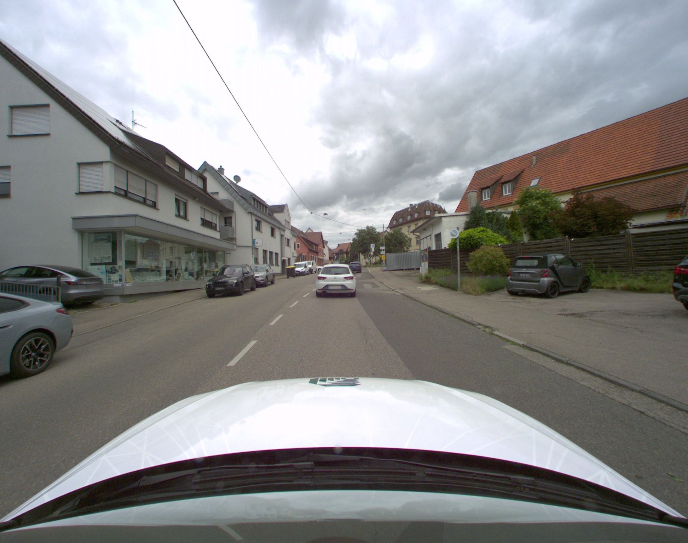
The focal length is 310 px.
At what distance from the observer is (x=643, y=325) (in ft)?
21.3

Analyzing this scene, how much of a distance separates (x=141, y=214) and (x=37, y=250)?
442cm

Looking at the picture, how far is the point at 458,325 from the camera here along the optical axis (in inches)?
296

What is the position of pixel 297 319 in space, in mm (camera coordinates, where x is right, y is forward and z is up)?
(-1258, 8177, -1250)

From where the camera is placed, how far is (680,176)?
22.1m

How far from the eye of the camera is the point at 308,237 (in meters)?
75.8

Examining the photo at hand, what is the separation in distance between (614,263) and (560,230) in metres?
2.31

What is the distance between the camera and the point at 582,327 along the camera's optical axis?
652 cm

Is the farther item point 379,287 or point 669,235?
point 379,287

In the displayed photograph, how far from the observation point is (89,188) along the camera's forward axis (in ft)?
43.6

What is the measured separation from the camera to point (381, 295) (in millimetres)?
13977

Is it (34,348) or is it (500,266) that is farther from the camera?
(500,266)

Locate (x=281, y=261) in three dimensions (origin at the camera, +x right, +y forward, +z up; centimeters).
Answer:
(-894, 4300, 138)

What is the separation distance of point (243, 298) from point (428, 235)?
1648 cm

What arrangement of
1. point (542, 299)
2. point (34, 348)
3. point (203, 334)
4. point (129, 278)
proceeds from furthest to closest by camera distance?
point (129, 278)
point (542, 299)
point (203, 334)
point (34, 348)

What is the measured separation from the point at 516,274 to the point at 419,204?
70398 millimetres

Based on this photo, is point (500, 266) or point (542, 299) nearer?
point (542, 299)

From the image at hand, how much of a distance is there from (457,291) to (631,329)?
715 centimetres

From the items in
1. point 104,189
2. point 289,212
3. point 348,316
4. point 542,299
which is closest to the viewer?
point 348,316

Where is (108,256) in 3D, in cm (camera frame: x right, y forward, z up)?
(-1110, 1386, 72)

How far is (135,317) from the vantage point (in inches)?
402

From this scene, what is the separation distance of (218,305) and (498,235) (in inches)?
684

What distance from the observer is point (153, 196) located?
1662 cm
